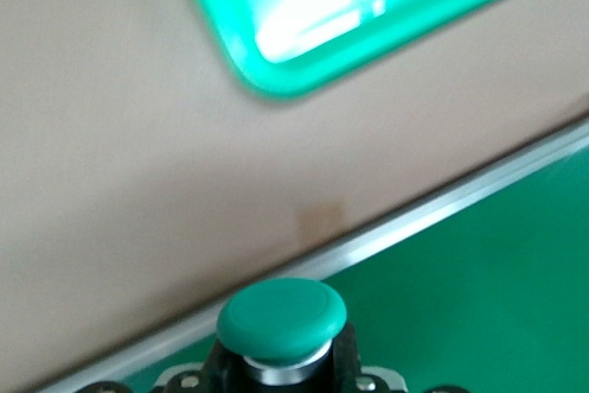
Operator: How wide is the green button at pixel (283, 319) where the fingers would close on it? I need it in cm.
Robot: 3.8 centimetres
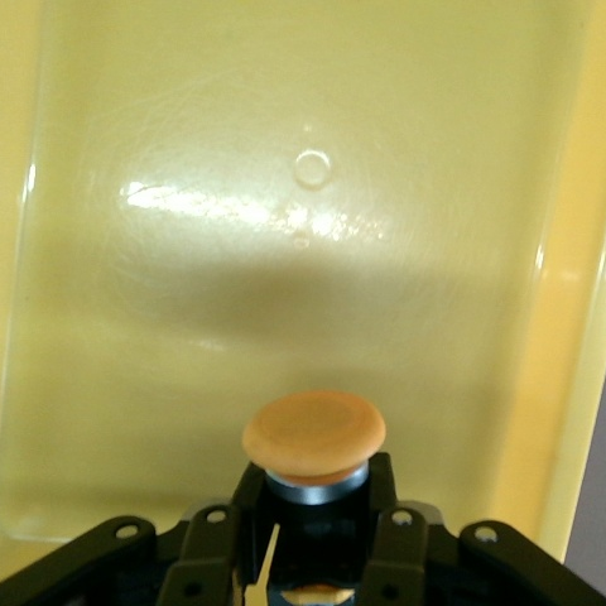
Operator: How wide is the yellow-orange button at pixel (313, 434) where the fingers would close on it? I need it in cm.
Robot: 4.1 centimetres
